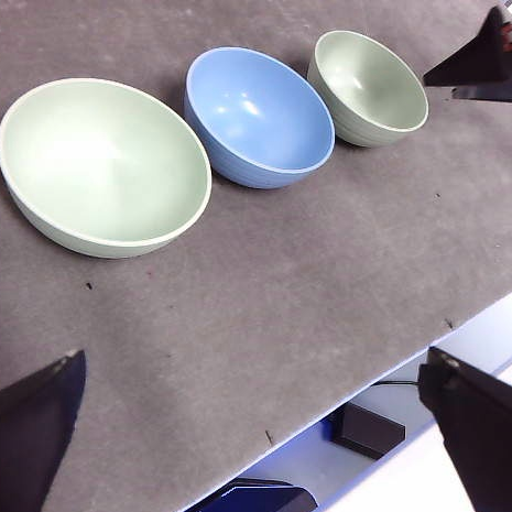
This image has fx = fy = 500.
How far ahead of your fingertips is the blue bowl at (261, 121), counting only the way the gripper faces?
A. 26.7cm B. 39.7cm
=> B
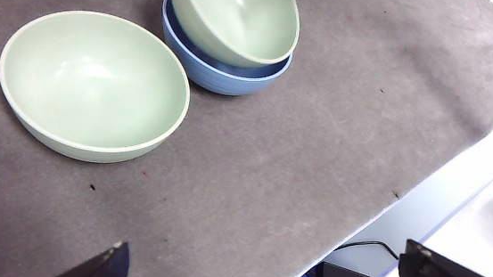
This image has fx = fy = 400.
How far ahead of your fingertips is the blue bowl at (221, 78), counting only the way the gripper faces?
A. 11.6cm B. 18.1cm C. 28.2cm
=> C
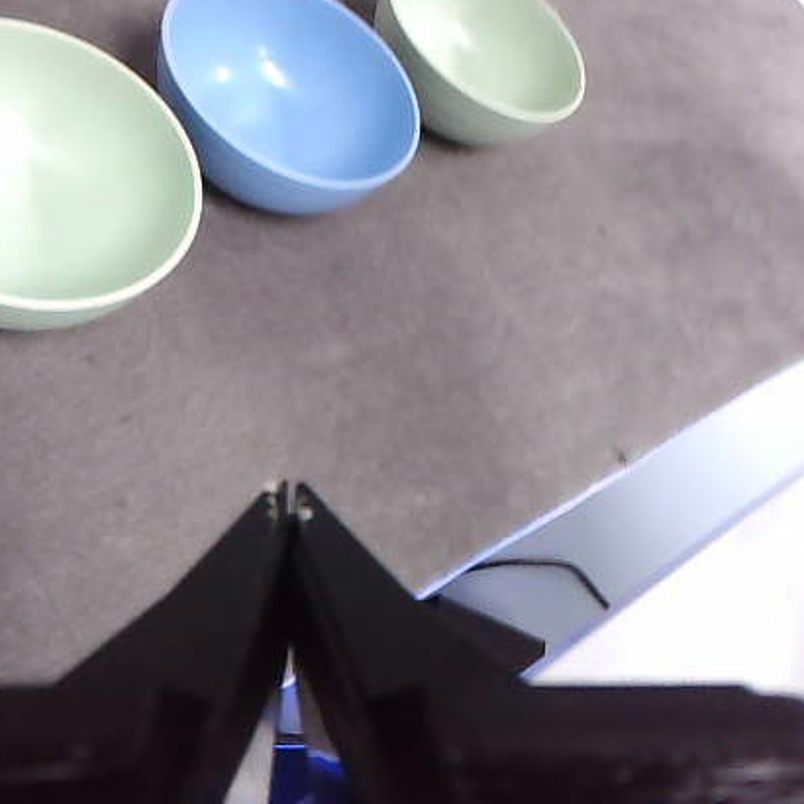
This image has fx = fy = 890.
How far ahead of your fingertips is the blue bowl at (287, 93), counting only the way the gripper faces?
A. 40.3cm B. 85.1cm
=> A
